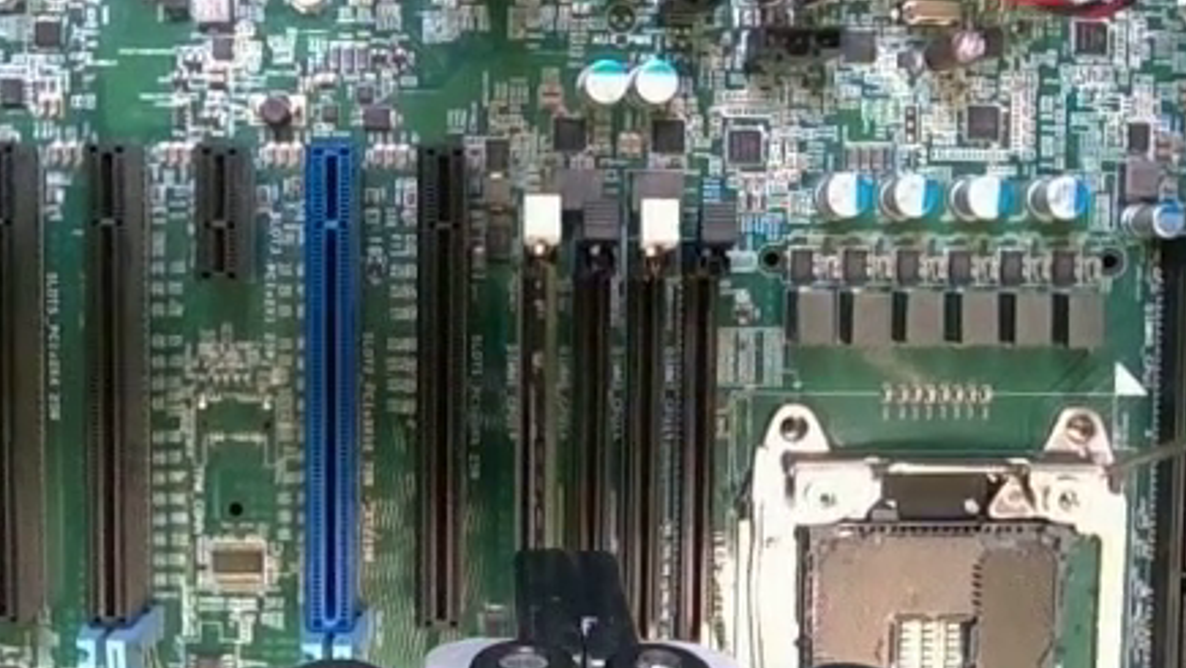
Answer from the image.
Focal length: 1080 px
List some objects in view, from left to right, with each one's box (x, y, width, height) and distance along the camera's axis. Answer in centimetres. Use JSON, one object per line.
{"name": "black PCIe slot", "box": [85, 145, 65, 477], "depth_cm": 20.0}
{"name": "black RAM slot", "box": [194, 142, 62, 139], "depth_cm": 19.7}
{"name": "blue PCIe slot", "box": [303, 139, 60, 510], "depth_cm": 20.0}
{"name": "black PCIe slot", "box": [417, 142, 52, 485], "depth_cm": 19.9}
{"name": "black PCIe slot", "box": [518, 254, 44, 297], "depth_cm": 20.6}
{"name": "black PCIe slot", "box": [564, 245, 49, 306], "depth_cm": 20.2}
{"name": "black RAM slot", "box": [619, 256, 49, 382], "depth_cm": 20.5}
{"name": "black PCIe slot", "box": [673, 264, 47, 379], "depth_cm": 20.2}
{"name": "blue silver capacitor", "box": [1025, 174, 66, 50], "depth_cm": 19.9}

